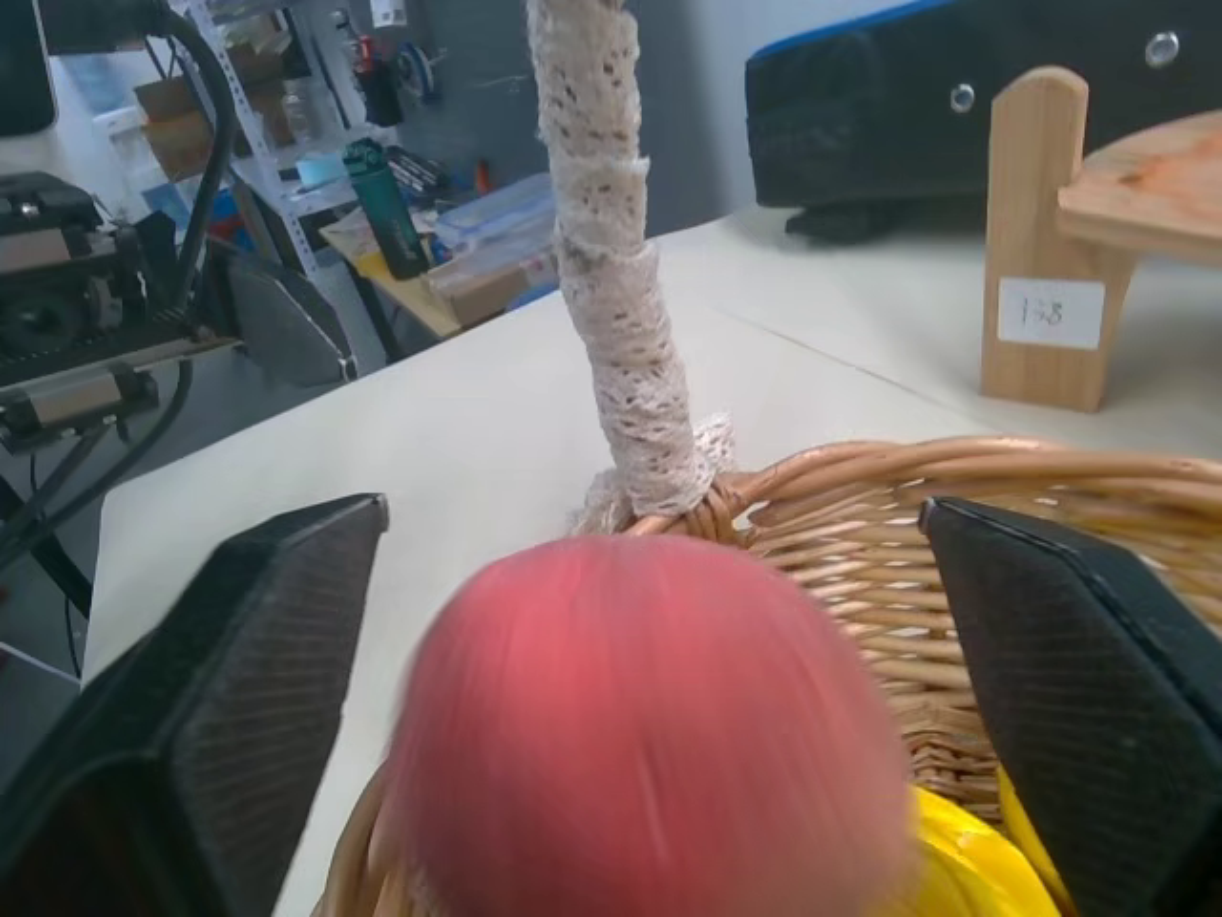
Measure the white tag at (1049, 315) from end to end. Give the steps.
Real span ≈ 3.0 cm
Opposite edges: (1048, 345), (1051, 278)
Span in the image = √((1051 - 1048)² + (345 - 278)²) = 67 px
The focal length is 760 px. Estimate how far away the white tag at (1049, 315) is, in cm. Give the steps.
Distance from the camera = focal length × real span / span in the image = 760 × 3.0 / 67 = 34.0 cm
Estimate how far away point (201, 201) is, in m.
0.213
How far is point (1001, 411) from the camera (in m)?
0.352
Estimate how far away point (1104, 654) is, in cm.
6.6
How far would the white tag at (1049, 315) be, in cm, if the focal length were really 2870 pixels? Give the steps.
Distance from the camera = focal length × real span / span in the image = 2870 × 3.0 / 67 = 128.5 cm
